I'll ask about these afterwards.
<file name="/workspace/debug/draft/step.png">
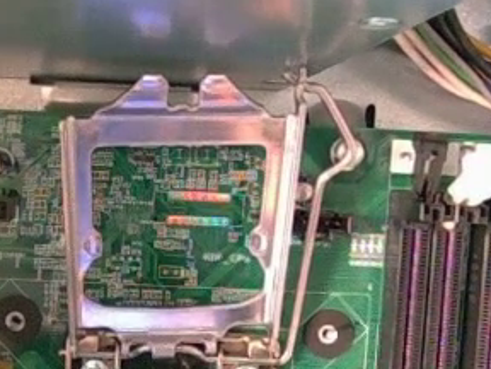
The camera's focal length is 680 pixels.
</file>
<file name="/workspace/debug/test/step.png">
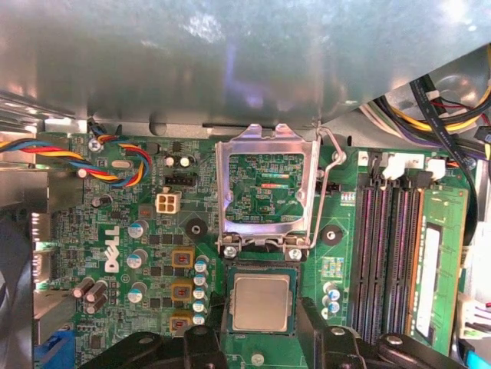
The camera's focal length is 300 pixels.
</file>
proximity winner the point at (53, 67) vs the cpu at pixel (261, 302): The point at (53, 67).
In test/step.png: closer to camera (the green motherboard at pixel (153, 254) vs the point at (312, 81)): The point at (312, 81).
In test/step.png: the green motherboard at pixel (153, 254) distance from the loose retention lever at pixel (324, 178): 10.3 cm.
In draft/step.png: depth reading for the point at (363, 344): 17.1 cm.
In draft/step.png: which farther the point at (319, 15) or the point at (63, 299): The point at (63, 299).
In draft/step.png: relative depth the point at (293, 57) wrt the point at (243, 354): -3.4 cm.
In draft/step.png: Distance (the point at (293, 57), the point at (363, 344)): 7.9 cm.
